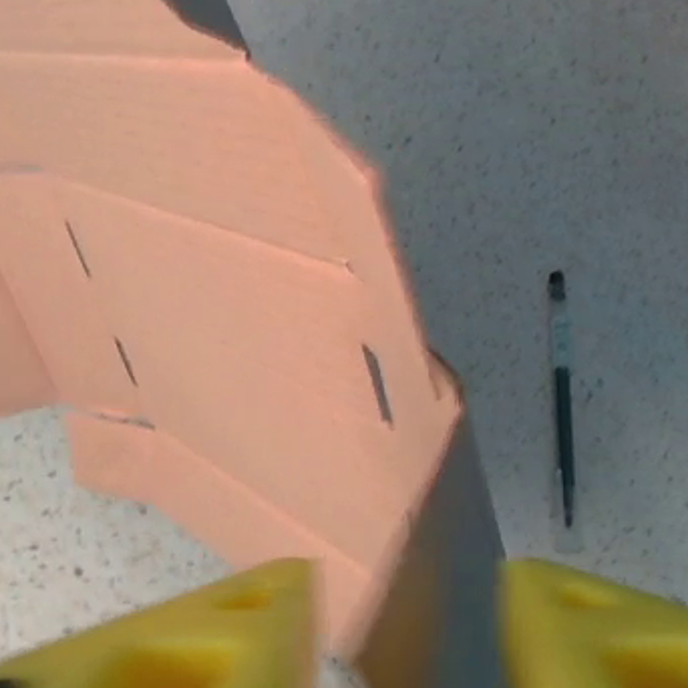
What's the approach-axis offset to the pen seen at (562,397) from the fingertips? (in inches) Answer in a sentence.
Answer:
Only counting the approach direction, the pen seen at (562,397) is forward of the fingertip plane by 10.3 inches.
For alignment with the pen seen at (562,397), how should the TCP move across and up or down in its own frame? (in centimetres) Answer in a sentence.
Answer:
To center the pen seen at (562,397) on the tool axis, the gripper moves 7.8 centimetres to the right and 14.2 centimetres down.
